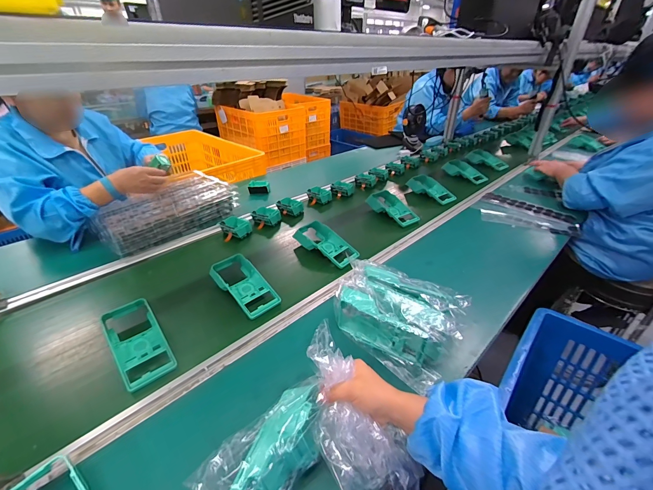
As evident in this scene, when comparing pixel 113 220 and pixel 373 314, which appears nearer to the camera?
pixel 373 314

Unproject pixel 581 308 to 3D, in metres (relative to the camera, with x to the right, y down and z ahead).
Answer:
(1.159, 0.287, 1.394)

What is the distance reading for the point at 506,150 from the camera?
78.13 inches

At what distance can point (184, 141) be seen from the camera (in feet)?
5.872

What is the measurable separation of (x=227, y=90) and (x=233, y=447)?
2.670 metres

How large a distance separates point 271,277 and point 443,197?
2.379 ft

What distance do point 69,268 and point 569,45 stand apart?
2.217 meters

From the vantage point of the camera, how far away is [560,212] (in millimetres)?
1104

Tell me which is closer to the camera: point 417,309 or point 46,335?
point 417,309

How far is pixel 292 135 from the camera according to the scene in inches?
98.88

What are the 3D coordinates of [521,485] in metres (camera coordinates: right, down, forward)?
(0.198, 0.244, 0.312)

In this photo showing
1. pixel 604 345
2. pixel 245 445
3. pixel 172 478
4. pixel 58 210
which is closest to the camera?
pixel 245 445

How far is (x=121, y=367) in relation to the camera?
526mm

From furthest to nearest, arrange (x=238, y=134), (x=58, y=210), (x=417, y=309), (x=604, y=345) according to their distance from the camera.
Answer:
(x=238, y=134), (x=58, y=210), (x=604, y=345), (x=417, y=309)

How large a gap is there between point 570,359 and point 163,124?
268.4cm

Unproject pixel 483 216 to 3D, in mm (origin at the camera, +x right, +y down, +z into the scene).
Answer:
(546, -98, 1069)

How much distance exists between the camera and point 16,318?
2.118 ft

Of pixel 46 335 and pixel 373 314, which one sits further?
pixel 46 335

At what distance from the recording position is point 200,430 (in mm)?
473

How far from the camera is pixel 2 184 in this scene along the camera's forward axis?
0.770 metres

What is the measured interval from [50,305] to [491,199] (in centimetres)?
138.0

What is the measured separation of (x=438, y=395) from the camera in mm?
379

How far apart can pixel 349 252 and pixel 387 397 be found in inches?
18.47
